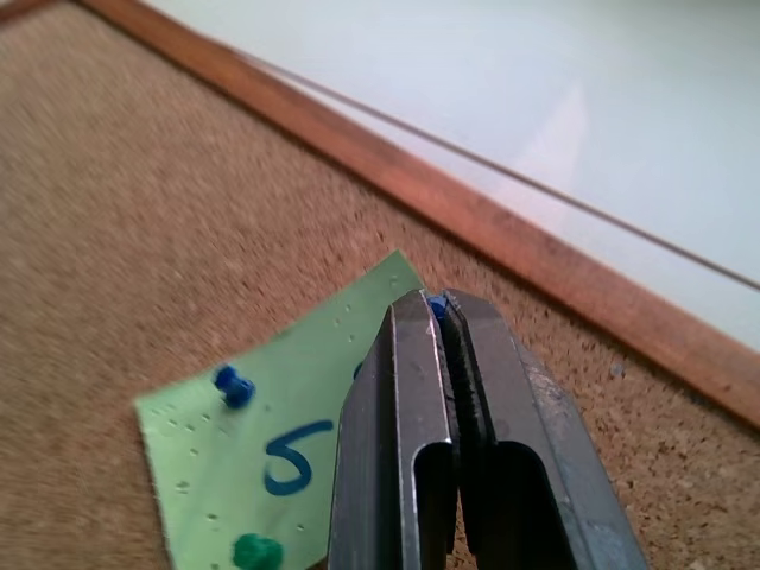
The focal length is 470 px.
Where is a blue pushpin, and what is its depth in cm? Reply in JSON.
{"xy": [239, 391], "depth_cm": 11.3}
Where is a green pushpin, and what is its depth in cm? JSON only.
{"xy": [254, 552], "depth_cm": 9.6}
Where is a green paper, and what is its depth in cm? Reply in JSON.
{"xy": [204, 448], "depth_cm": 11.0}
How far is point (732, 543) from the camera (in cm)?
9.4
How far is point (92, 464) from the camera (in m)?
0.11
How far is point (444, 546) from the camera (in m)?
0.06
